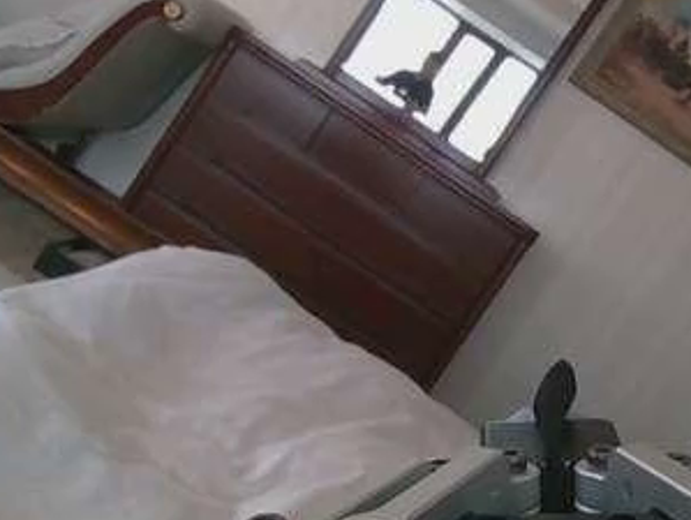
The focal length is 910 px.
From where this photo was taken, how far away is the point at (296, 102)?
The depth is 289 cm.
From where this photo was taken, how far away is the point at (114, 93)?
The depth is 286 cm.
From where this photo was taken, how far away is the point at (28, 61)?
The depth is 277 cm.
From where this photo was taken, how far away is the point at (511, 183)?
The depth is 327 cm.
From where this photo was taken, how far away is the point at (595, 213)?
The depth is 324 cm.
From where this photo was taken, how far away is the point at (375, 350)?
The depth is 293 cm.
